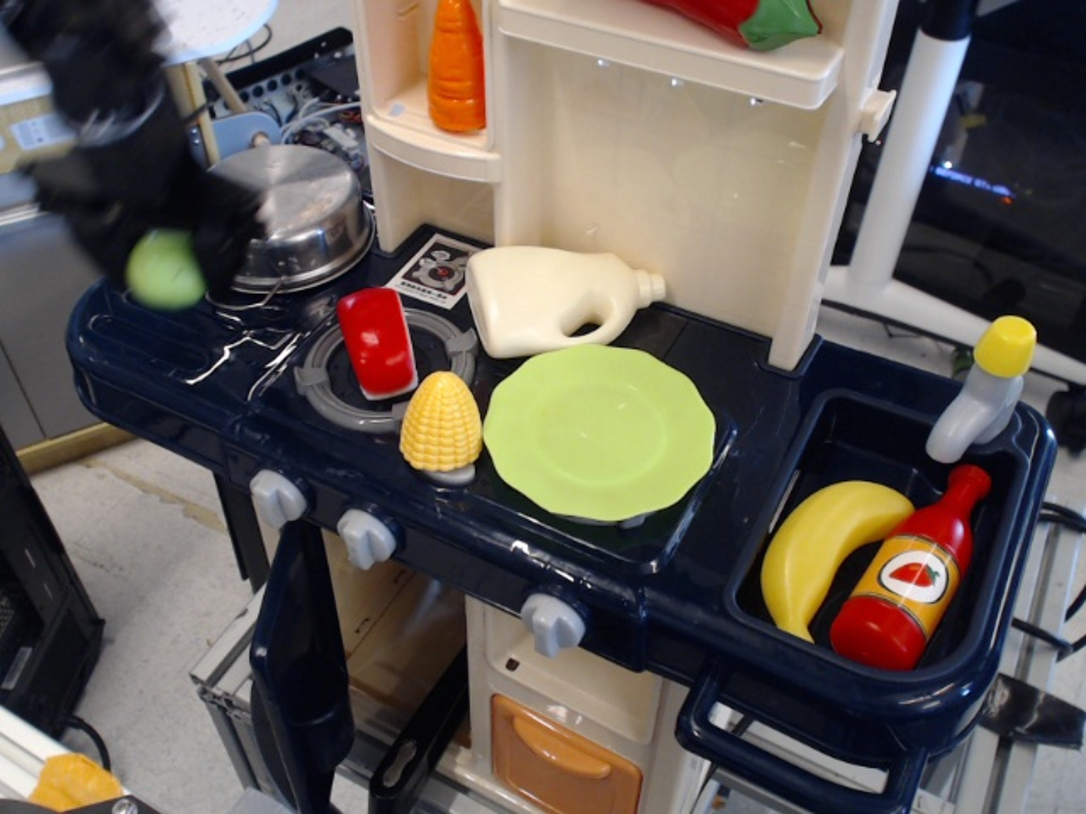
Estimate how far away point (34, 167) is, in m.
0.430
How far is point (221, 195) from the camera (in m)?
0.426
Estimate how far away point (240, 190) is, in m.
0.428
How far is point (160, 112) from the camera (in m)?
0.409
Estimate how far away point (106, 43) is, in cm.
36.0
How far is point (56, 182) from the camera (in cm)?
42.8
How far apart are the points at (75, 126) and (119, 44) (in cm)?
3.7
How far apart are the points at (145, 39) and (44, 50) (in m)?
0.034
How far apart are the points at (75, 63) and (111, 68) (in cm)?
1.2
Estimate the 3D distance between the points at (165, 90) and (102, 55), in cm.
4.7
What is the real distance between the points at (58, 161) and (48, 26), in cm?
8.4
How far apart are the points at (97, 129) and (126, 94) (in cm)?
1.7
